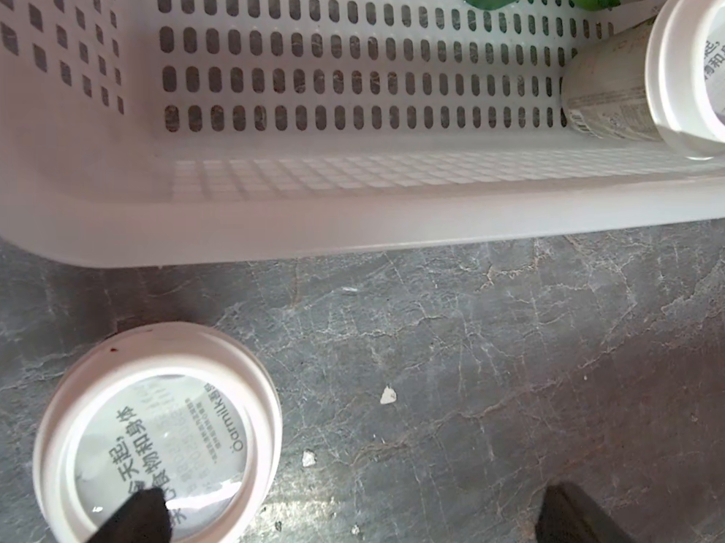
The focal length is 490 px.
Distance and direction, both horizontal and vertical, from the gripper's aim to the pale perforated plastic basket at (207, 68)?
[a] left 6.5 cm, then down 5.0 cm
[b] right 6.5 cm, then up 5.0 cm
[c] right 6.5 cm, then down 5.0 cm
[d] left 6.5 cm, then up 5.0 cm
[d]
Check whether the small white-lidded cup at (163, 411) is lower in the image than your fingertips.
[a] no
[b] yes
[a]
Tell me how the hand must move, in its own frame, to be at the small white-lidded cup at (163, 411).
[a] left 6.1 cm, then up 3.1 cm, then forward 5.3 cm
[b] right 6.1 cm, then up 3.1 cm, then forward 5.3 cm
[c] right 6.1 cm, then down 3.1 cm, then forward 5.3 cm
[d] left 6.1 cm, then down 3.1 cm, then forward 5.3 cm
[d]
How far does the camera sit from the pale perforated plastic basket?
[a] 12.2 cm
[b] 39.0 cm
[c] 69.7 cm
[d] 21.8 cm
[d]
